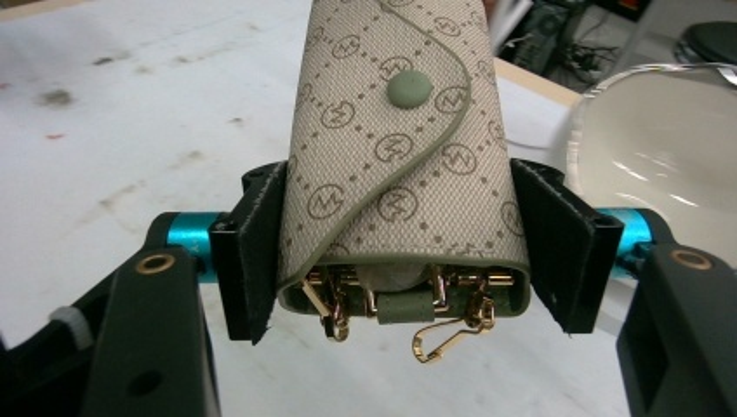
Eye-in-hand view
Looking through the camera, the monogrammed key pouch at x=404, y=157 is about 0.09 m away.
Looking through the camera, the white bowl at x=670, y=148 is about 0.24 m away.
Looking through the camera, the point at x=26, y=164 is about 0.27 m away.
Looking through the camera, the point at x=42, y=306 is about 0.20 m away.
Looking through the camera, the point at x=586, y=211 is about 0.08 m away.
Looking through the camera, the point at x=247, y=223 is about 0.08 m away.
